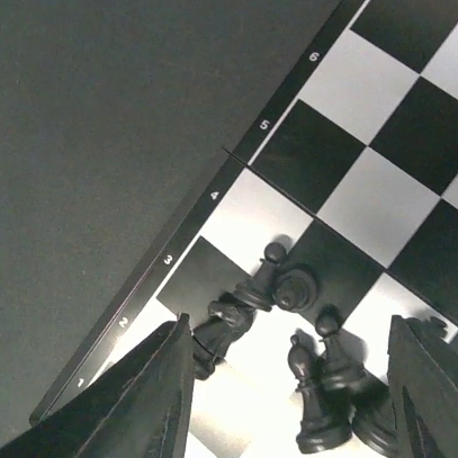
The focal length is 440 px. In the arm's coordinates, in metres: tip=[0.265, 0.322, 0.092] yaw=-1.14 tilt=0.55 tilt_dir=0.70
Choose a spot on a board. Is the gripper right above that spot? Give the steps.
Board: at (443, 159)
Spot straight below the gripper: (318, 295)
Gap right in the image ≈ 0.044 m
Gap up in the image ≈ 0.048 m
Image right, in the arm's axes = (cos(yaw), sin(yaw)) = (cos(-1.14), sin(-1.14)) = (0.418, -0.909)
Image up, in the arm's axes = (-sin(yaw), cos(yaw)) = (0.909, 0.418)
Move = gap right × image right + gap up × image up = 0.044 × (0.418, -0.909) + 0.048 × (0.909, 0.418) = (0.062, -0.020) m
Goal = tip + move = (0.265, 0.322) + (0.062, -0.020) = (0.327, 0.302) m
Length of the move = √(0.062² + (-0.020)²) = 0.065 m
Lined up (within 0.02 m)? 0.065 ≥ 0.02, so no
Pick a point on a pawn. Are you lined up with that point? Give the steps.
Pawn: at (343, 370)
Spot straight below the gripper: (318, 295)
Gap right in the image ≈ 0.009 m
Gap up in the image ≈ -0.023 m
Image right, in the arm's axes = (cos(yaw), sin(yaw)) = (cos(-1.14), sin(-1.14)) = (0.418, -0.909)
Image up, in the arm's axes = (-sin(yaw), cos(yaw)) = (0.909, 0.418)
Move = gap right × image right + gap up × image up = 0.009 × (0.418, -0.909) + (-0.023) × (0.909, 0.418) = (-0.017, -0.018) m
Goal = tip + move = (0.265, 0.322) + (-0.017, -0.018) = (0.248, 0.304) m
Length of the move = √((-0.017)² + (-0.018)²) = 0.025 m
Lined up (within 0.02 m)? 0.025 ≥ 0.02, so no
